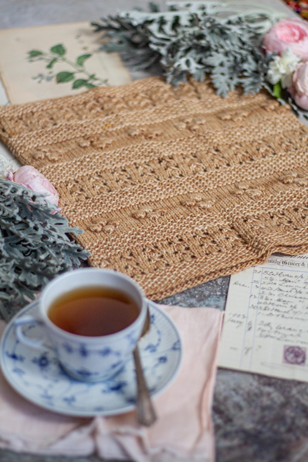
Q1. Need the farther of the pink rose near (x=34, y=182) and the teacup near (x=83, y=346) from the camera.
1: the pink rose
2: the teacup
A1. 1

Q2. Teleop here, how wide is the teacup near (x=83, y=346) so I can set the jaws?
1: 4.1cm
2: 16.5cm
3: 33.1cm
4: 8.2cm
A2. 4

